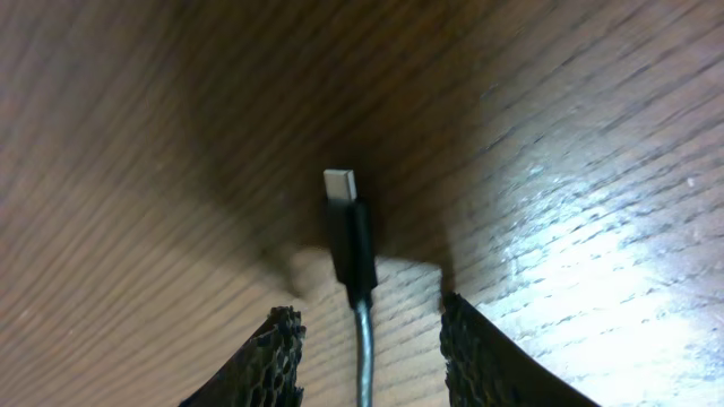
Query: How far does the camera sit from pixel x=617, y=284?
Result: 3.4 inches
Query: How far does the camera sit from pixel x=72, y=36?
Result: 3.2 inches
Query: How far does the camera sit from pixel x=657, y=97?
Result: 2.7 inches
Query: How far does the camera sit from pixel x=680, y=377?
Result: 3.8 inches
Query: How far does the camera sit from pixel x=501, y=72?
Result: 2.8 inches
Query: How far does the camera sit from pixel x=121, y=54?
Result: 3.2 inches
